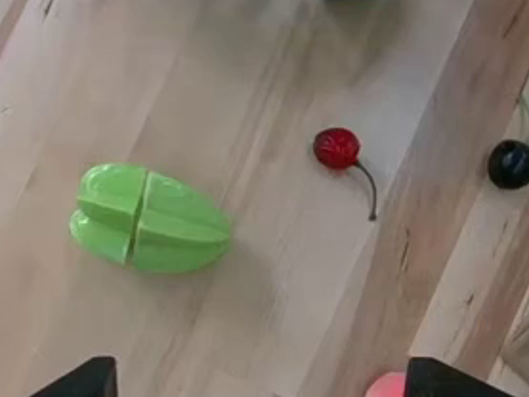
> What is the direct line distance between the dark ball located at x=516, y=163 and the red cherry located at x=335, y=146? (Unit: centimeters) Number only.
9.2
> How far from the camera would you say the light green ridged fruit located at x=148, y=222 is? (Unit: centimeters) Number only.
29.0
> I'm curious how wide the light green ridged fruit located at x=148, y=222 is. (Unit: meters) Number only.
0.046
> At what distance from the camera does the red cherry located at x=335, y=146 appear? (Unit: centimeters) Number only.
31.6
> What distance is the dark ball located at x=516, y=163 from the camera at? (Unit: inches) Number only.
12.2
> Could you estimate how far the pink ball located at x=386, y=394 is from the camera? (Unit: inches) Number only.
12.1
